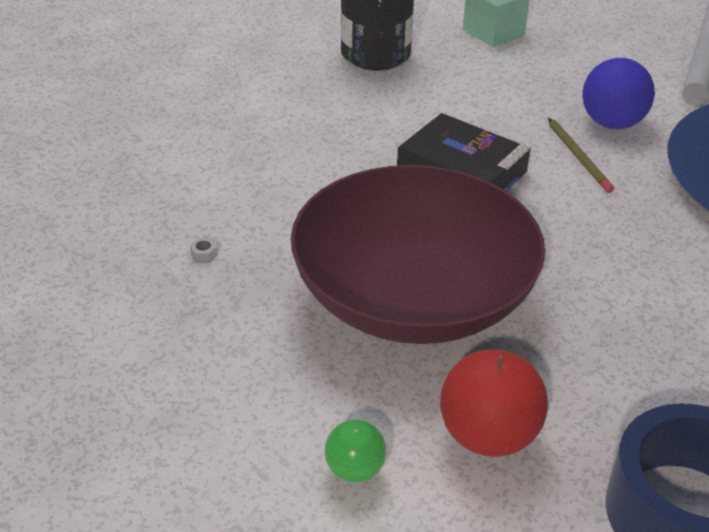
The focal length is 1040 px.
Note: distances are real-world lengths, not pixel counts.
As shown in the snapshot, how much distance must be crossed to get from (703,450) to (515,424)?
0.419ft

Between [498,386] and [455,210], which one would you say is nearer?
[498,386]

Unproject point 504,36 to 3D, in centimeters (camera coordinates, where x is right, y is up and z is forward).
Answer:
(16.1, 24.6, 111.2)

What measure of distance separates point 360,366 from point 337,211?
0.14m

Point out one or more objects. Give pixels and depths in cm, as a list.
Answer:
- ball [355, 451]: 64.5 cm
- bowl [417, 252]: 83.9 cm
- pen [581, 156]: 94.3 cm

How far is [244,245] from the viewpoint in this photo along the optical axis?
2.791 feet

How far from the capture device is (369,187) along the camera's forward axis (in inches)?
33.15

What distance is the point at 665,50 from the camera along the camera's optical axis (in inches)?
43.78

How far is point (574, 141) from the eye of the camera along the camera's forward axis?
0.96 metres

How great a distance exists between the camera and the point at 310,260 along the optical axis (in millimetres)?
792

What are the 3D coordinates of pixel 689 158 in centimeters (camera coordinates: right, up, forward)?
(30.2, 9.6, 93.3)

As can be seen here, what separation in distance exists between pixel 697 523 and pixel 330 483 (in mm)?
225

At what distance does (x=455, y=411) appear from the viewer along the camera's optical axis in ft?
2.16

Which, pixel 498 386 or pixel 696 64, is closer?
pixel 498 386

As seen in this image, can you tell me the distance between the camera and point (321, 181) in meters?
0.92

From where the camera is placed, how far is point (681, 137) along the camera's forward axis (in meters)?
0.95

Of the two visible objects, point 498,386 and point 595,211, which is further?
point 595,211

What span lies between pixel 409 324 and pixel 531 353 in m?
0.11
